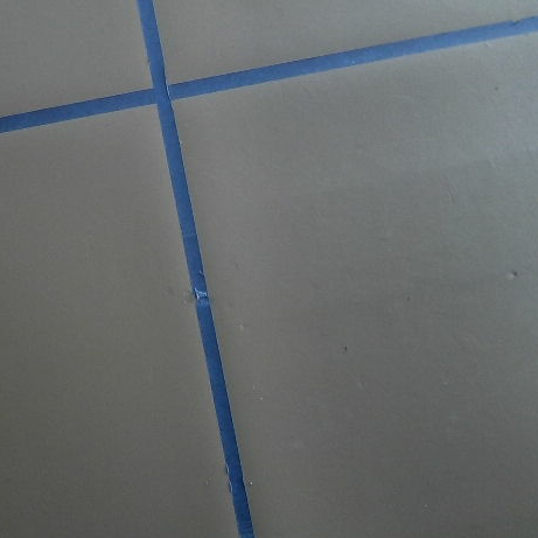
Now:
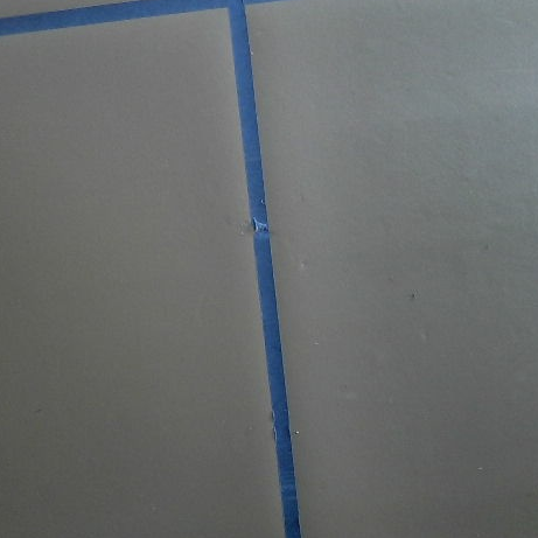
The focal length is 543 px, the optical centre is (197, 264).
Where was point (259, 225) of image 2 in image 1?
[200, 294]
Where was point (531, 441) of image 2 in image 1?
[470, 476]
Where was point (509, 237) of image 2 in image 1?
[428, 288]
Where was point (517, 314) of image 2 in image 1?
[443, 358]
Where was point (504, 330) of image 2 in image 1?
[433, 374]
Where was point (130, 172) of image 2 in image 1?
[78, 254]
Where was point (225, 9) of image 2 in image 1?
[154, 105]
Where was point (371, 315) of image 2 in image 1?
[309, 369]
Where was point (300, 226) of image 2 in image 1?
[237, 292]
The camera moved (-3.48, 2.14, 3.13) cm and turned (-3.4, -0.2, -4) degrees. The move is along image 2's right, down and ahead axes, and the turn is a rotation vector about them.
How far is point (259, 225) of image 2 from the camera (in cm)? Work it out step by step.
In image 1: (200, 294)
Lens distortion: small
With the camera's turn undone = (200, 294) rotated by (3.4, 0.2, 4) degrees = (201, 262)
Disparity in x = 201 - 259 = -58 px
Pixels from centre = 201 - 197 = 4 px
Depth = (focal length * move right - pixels from centre * move ahead) / disparity = (543 * (-3.48) - 4 * 3.13) / (-58) = (-1889.64 - 12.52) / (-58) = -1902.16 / (-58) = 32.8 cm
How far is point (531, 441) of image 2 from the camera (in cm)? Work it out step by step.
In image 1: (470, 476)
Lens distortion: small
With the camera's turn undone = (470, 476) rotated by (3.4, 0.2, 4) degrees = (452, 458)
Disparity in x = 452 - 531 = -79 px
Pixels from centre = 452 - 197 = 255 px
Depth = (focal length * move right - pixels from centre * move ahead) / disparity = (543 * (-3.48) - 255 * 3.13) / (-79) = (-1889.64 - 798.15) / (-79) = -2687.79 / (-79) = 34.0 cm
